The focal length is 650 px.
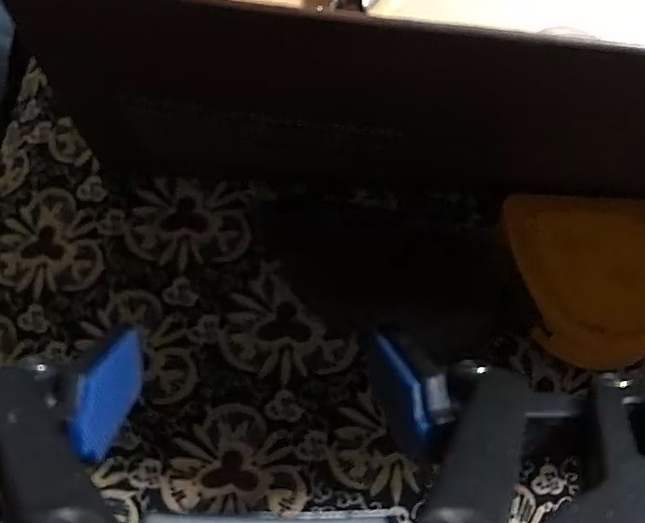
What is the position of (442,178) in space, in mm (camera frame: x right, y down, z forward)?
(36, -24, 192)

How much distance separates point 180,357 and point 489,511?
0.149 m

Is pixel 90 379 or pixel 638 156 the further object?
pixel 638 156

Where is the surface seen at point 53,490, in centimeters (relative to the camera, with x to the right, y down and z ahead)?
(-2.9, 2.6, 6.5)

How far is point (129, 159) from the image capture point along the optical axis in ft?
0.666

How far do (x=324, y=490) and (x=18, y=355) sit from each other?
106 mm

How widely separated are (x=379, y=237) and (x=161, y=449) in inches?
3.77

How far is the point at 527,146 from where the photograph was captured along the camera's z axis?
16.2 cm

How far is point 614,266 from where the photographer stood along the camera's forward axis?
0.621ft

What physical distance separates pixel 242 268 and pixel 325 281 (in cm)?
2.8

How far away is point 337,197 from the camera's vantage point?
21.3 centimetres

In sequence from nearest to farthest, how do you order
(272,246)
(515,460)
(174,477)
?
(515,460), (174,477), (272,246)

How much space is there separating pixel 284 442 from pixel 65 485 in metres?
0.130

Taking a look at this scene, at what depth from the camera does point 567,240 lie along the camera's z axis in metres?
0.192

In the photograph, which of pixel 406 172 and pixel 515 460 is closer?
pixel 515 460

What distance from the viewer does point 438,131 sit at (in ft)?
0.514

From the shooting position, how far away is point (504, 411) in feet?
0.302

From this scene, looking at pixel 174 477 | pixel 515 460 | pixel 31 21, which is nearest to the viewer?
pixel 515 460

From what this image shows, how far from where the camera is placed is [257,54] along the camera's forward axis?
0.422ft

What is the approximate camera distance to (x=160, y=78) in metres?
0.146

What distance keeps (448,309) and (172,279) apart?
0.089 meters

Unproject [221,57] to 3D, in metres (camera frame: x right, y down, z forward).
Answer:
(-0.021, -0.043, 0.132)

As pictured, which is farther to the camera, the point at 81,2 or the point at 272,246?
the point at 272,246
